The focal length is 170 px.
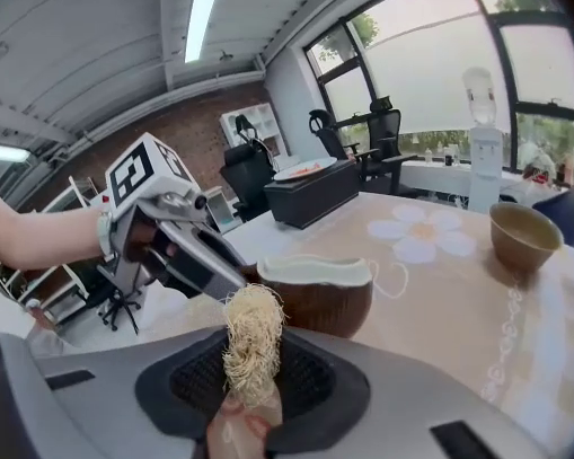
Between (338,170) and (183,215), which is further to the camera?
(338,170)

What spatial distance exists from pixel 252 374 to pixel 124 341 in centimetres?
195.9

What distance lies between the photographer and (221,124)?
273.7cm

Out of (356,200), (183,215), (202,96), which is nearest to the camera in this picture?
(183,215)

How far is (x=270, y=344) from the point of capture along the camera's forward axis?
0.08 metres

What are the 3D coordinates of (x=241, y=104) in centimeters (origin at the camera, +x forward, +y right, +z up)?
(287.2, -78.8, 247.0)

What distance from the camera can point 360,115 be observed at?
239.3cm

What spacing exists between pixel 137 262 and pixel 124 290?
0.05m

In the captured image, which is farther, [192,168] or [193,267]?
[192,168]

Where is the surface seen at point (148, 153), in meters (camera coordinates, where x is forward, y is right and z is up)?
(0.113, -0.117, 0.070)

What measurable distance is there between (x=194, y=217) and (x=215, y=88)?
358.4 cm

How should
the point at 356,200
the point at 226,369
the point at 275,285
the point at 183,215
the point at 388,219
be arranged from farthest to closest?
the point at 356,200 > the point at 388,219 > the point at 183,215 > the point at 275,285 > the point at 226,369

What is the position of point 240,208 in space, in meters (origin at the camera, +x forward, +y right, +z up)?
(1.620, -0.448, 0.214)

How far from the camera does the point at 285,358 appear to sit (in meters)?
0.08

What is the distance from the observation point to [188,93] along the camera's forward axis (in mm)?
2146

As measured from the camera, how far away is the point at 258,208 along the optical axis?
5.756ft

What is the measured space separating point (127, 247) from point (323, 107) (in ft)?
11.07

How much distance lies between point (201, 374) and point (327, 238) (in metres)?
0.29

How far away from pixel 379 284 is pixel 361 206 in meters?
0.23

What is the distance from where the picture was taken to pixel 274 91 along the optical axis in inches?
114.98

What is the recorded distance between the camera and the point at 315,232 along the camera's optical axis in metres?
0.34

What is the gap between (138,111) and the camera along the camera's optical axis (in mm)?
1767

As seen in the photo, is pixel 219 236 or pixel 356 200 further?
pixel 356 200
